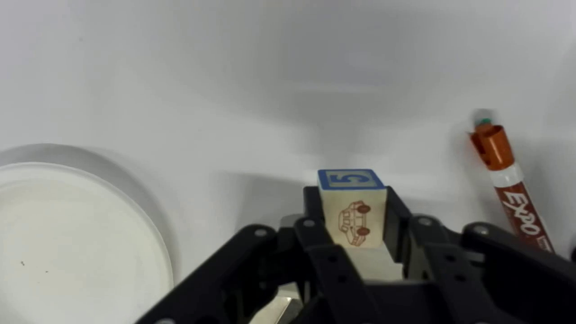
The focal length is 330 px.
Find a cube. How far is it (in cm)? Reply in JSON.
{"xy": [355, 220], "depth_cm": 14.9}
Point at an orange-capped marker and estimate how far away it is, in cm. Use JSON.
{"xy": [519, 204], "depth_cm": 19.7}
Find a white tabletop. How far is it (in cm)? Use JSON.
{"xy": [189, 90], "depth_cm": 19.6}
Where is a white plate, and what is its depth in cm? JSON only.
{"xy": [77, 243], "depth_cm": 21.7}
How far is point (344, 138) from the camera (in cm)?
20.2
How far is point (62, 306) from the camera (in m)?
0.228
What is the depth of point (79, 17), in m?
0.187
